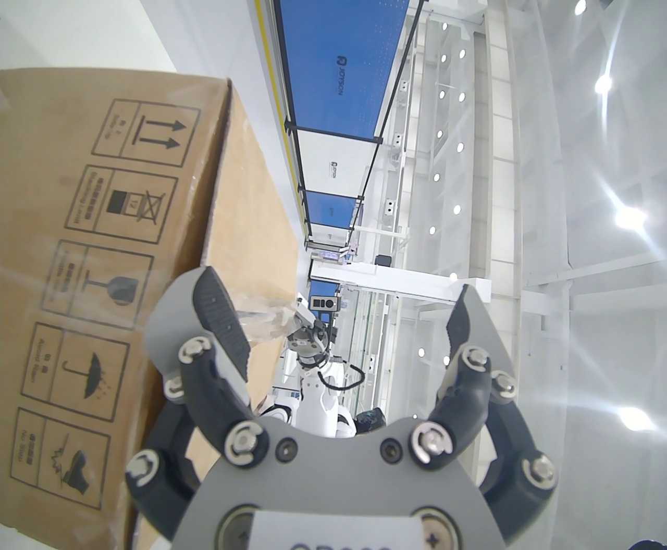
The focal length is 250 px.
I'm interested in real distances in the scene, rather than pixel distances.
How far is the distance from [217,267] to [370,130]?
123.16 inches

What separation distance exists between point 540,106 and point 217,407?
7.078 metres

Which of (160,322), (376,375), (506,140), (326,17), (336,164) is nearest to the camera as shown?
(160,322)

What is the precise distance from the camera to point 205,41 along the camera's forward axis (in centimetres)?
122.3

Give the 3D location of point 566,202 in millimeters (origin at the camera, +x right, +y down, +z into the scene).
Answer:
(4056, -1295, 4237)

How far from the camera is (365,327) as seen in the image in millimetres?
7239

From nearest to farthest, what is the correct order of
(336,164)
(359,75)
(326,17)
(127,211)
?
1. (127,211)
2. (326,17)
3. (359,75)
4. (336,164)

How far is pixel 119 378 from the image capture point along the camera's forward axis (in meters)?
0.095

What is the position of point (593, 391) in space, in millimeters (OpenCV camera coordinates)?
(3742, 1735, 3371)

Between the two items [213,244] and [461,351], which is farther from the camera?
[213,244]

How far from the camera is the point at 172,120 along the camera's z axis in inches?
4.57

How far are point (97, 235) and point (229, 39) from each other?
2.024 metres

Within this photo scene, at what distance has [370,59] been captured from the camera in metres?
2.017

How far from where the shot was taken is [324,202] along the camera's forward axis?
14.833ft

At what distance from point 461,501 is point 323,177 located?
4.067m

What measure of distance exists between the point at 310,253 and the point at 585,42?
673.4cm

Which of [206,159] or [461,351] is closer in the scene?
[461,351]

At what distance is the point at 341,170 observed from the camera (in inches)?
139.77

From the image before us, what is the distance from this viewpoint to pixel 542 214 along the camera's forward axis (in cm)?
476.0

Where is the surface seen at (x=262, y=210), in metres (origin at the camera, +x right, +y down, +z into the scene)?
(-0.062, -0.052, 0.198)

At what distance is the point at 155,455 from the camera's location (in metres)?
0.064

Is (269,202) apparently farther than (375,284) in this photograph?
No

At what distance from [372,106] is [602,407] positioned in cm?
499.6
